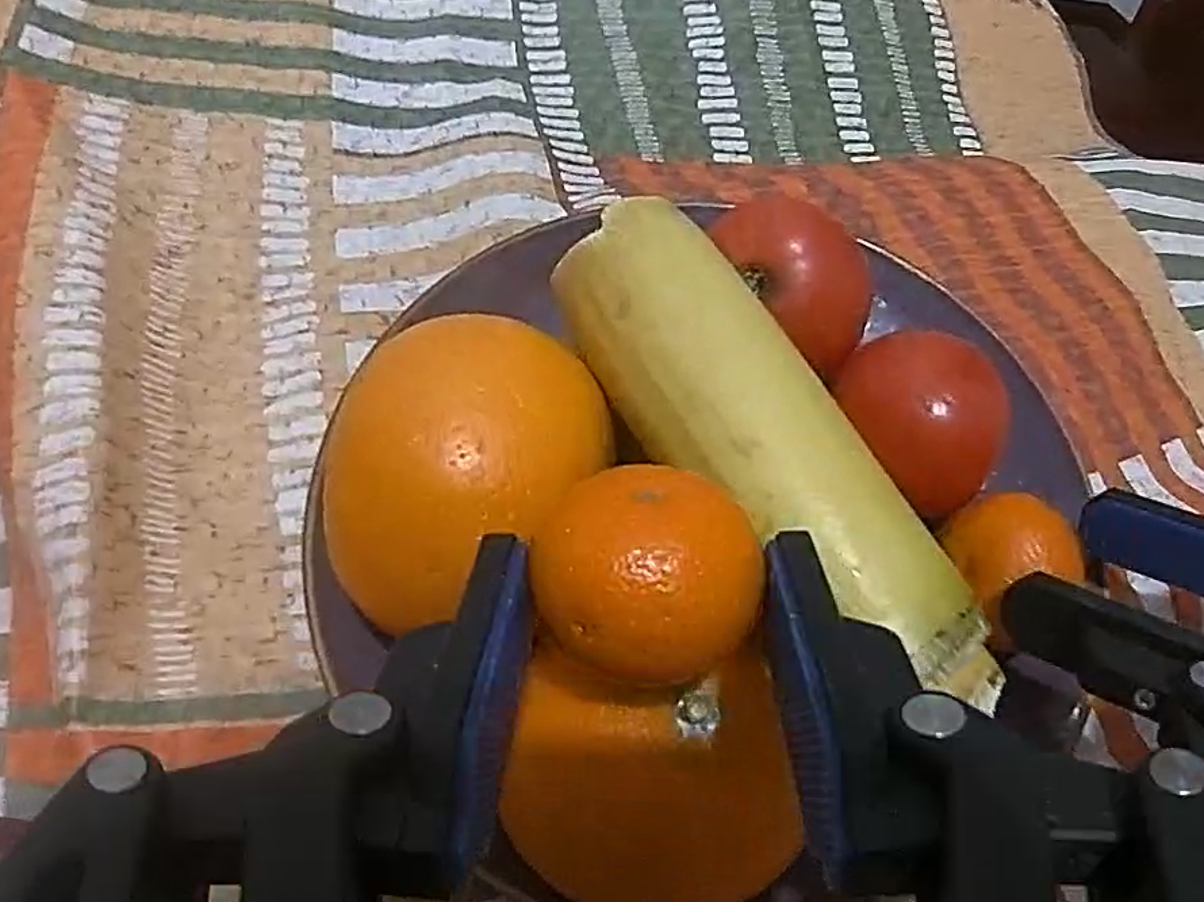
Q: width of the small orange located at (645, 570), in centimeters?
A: 3.2
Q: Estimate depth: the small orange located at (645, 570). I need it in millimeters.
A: 106
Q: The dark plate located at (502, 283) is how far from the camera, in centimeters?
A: 21.8
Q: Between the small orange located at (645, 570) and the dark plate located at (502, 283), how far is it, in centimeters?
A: 12.7
